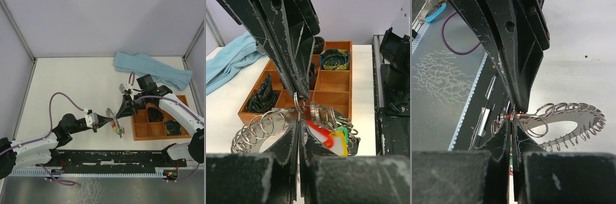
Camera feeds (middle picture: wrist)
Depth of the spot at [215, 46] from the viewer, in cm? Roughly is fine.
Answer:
80 cm
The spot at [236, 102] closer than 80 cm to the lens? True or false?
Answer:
true
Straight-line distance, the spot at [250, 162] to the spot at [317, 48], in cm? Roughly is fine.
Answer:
52 cm
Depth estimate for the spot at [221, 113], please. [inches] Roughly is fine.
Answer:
18 in
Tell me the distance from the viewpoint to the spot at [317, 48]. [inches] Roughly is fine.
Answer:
20 in
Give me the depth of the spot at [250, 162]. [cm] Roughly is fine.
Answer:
3 cm
